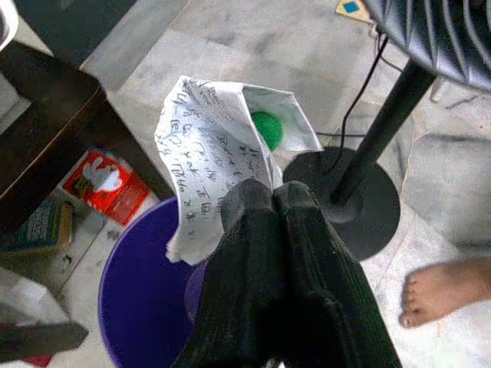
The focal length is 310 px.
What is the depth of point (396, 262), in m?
0.703
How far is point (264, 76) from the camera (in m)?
0.904
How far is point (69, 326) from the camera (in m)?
0.656
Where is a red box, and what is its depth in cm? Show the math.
Position in the image: (108, 185)
Endpoints: (93, 207), (121, 165)
Size in pixels = √((121 − 93)² + (207 − 165)²) = 50 px
Actual size ≈ 10.8 cm
Distance = focal length × actual size ÷ size in pixels = 310 × 10.8 ÷ 50 = 67.0 cm
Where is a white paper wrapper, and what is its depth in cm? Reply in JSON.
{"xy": [212, 147], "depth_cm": 13.3}
